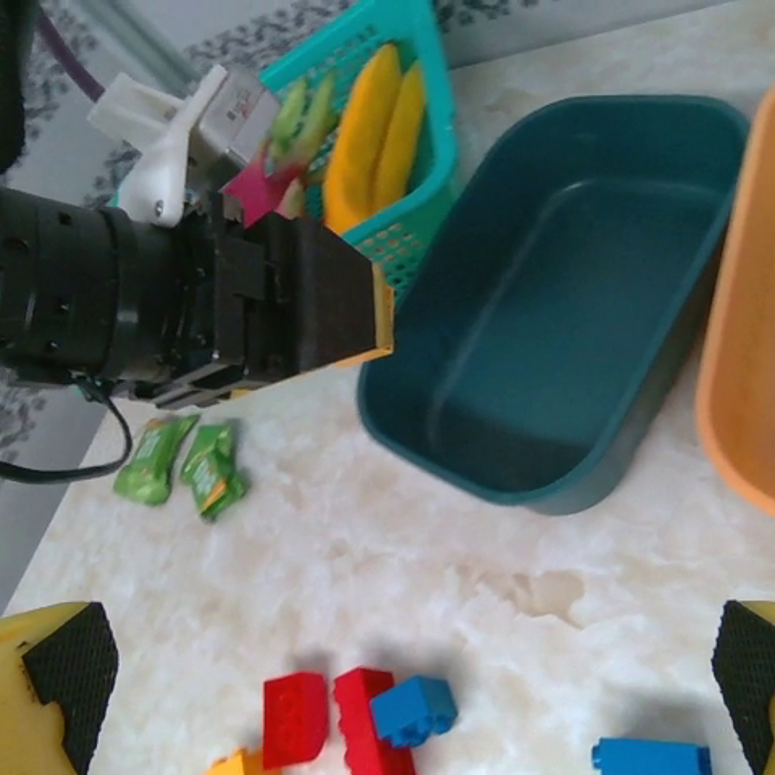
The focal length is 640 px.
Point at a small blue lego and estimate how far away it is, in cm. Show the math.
Pixel: (415, 711)
Opposite edges: (377, 730), (450, 693)
Size in the image = sqrt((450 - 377)^2 + (730 - 693)^2) = 82 px
Real size: about 4.1 cm
Distance from the camera = focal length * real size / size in the image = 640 * 4.1 / 82 = 32.0 cm
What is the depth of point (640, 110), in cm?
35.8
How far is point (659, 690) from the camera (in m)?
0.286
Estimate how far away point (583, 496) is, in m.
0.305
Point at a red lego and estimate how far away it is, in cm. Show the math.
Pixel: (293, 698)
Opposite edges: (265, 720), (326, 720)
Size in the image = 326 - 265 = 61 px
Real size: about 3.6 cm
Distance from the camera = focal length * real size / size in the image = 640 * 3.6 / 61 = 37.8 cm
